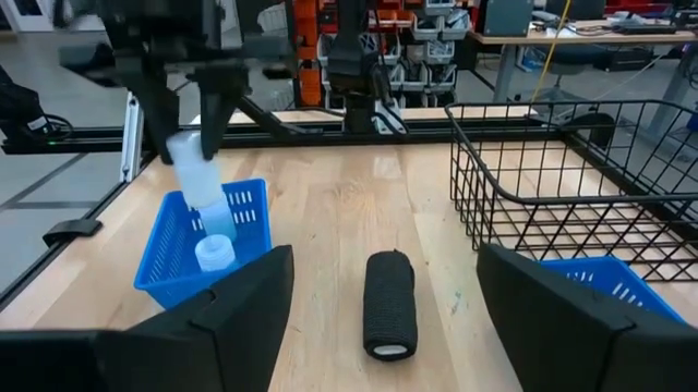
Is the small white bottle at x=197, y=172 within a radius of 10 centimetres around the gripper fingertips? Return JSON.

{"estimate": false}

Is the black roll at a distance of less than 45 centimetres from the tips of the gripper fingers? Return JSON.

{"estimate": true}

